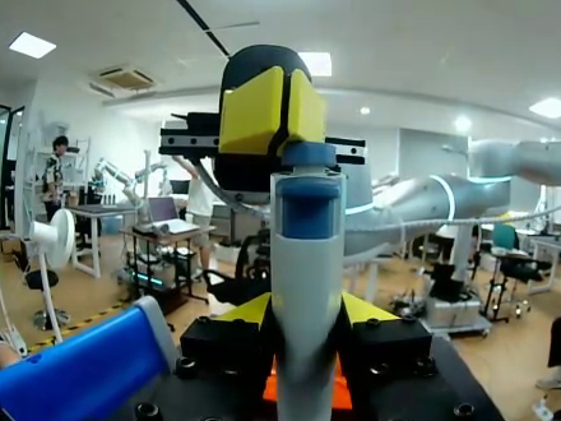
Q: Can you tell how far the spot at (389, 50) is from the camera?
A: Roughly 227.4cm.
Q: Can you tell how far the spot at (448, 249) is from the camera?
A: Roughly 361.5cm.
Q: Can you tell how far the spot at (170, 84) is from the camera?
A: Roughly 370.1cm.
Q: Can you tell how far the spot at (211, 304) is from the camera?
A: Roughly 242.2cm.
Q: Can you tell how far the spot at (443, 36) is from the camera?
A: Roughly 175.3cm.
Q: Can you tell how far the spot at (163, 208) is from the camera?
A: Roughly 220.2cm.
